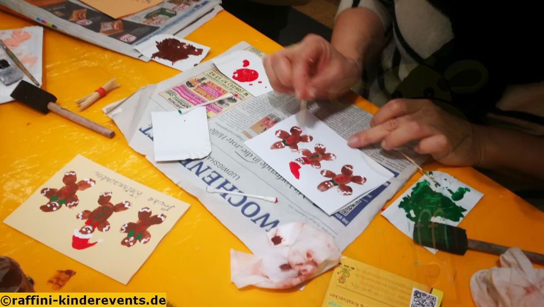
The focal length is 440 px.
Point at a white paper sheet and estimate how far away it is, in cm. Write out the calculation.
Location: (319, 162)
Edge pixels: (260, 134), (372, 188)
Size in the image = sqrt((372 - 260)^2 + (188 - 134)^2) = 124 px
True size: about 15.4 cm
Depth = focal length * true size / size in the image = 440 * 15.4 / 124 = 54.6 cm
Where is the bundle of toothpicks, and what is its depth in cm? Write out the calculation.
Location: (97, 94)
Edge pixels: (79, 106), (115, 82)
Size in the image = sqrt((115 - 79)^2 + (106 - 82)^2) = 43 px
True size: about 5.8 cm
Depth = focal length * true size / size in the image = 440 * 5.8 / 43 = 59.3 cm
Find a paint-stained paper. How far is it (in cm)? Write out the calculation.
Location: (97, 218)
Edge pixels: (19, 206), (170, 228)
Size in the image = sqrt((170 - 19)^2 + (228 - 206)^2) = 153 px
True size: about 16.6 cm
Depth = focal length * true size / size in the image = 440 * 16.6 / 153 = 47.7 cm
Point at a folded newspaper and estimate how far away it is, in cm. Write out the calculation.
Location: (243, 160)
Edge pixels: (112, 103), (379, 208)
Size in the image = sqrt((379 - 112)^2 + (208 - 103)^2) = 287 px
True size: about 35.6 cm
Depth = focal length * true size / size in the image = 440 * 35.6 / 287 = 54.6 cm
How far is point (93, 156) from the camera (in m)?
0.537
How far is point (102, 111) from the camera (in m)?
0.589
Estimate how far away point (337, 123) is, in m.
0.601
